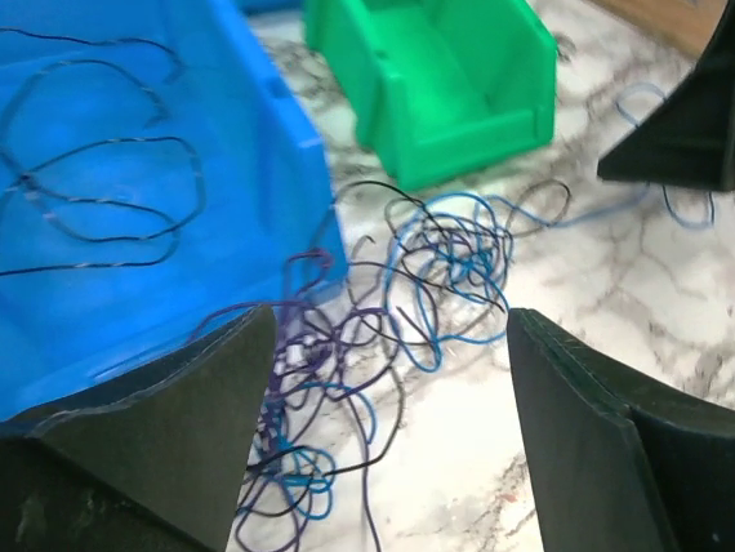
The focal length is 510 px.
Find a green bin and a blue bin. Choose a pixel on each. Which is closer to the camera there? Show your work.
Green bin: at (440, 56), depth ≈ 39.2 cm
Blue bin: at (79, 326), depth ≈ 24.7 cm
Comparison: 24.7 < 39.2
Closer to the camera: blue bin
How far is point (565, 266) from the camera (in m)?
0.342
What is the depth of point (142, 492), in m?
0.075
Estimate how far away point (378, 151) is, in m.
0.333
